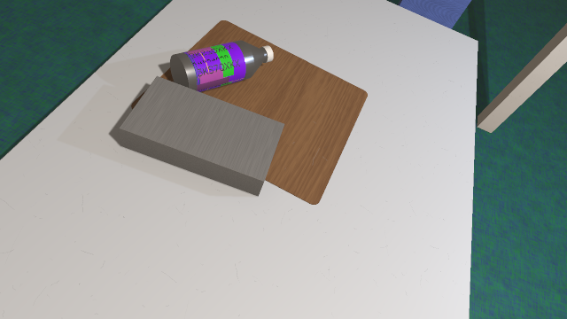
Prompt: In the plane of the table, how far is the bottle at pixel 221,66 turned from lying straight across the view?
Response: Roughly 34°.

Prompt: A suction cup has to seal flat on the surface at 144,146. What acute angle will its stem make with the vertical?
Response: Roughly 90°.

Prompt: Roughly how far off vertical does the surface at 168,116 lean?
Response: Roughly 90°.

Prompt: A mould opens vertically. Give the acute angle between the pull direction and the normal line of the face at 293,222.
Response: Roughly 0°.

